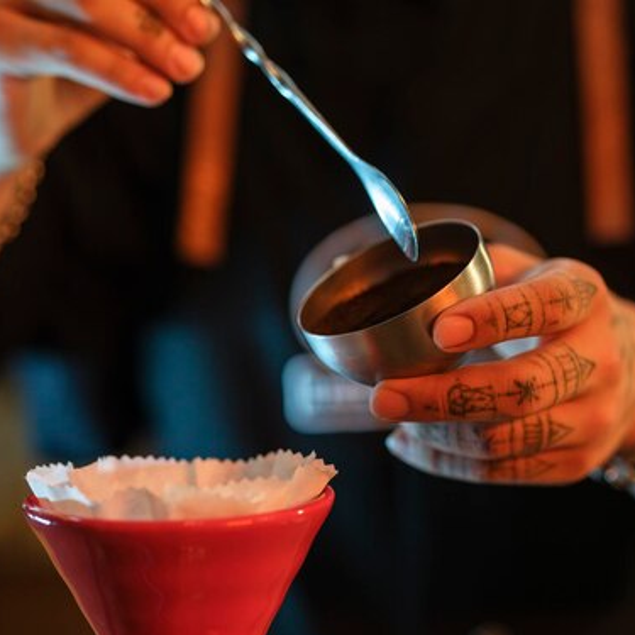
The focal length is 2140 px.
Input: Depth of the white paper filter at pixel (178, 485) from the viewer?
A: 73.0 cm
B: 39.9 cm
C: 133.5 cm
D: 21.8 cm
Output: A: 73.0 cm
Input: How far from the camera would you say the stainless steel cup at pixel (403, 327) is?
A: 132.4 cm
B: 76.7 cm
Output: B: 76.7 cm
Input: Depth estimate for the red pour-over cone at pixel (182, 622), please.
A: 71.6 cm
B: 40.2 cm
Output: A: 71.6 cm
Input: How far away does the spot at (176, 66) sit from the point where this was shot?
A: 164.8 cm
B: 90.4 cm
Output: B: 90.4 cm
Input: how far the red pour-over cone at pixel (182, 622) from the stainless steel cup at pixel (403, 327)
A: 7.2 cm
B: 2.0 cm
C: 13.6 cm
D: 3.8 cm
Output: C: 13.6 cm
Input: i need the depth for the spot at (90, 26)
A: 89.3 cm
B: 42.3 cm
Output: A: 89.3 cm
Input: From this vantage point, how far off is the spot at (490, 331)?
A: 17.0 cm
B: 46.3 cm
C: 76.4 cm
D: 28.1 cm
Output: C: 76.4 cm
